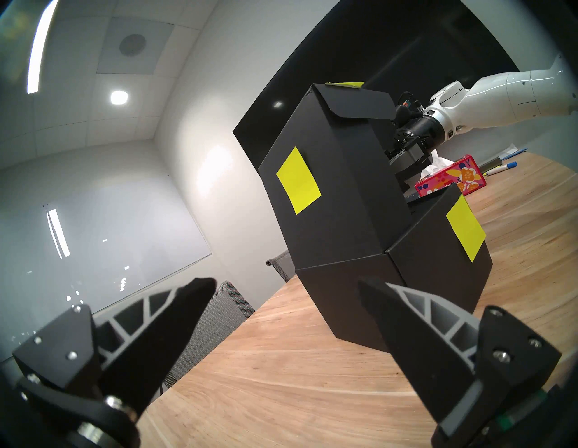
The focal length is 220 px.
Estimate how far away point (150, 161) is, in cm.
267.9
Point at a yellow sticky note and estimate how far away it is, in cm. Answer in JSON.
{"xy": [296, 178], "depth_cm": 32.3}
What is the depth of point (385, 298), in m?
0.088
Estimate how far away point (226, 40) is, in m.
1.665
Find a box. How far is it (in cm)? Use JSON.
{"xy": [464, 173], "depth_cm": 69.7}
